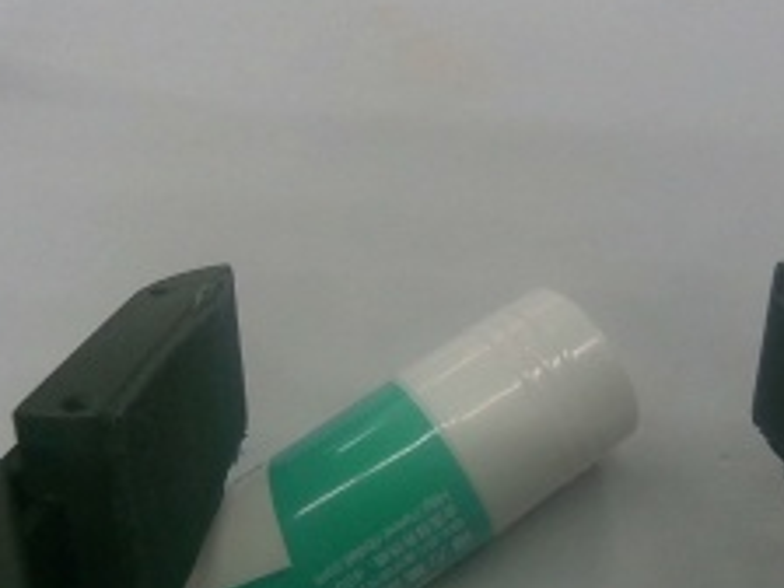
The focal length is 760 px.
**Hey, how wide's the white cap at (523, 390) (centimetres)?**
~2.5 cm

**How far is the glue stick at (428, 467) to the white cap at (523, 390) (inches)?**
~0.6 in

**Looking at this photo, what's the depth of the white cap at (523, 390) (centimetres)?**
~10.0 cm

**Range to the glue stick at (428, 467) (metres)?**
~0.096 m

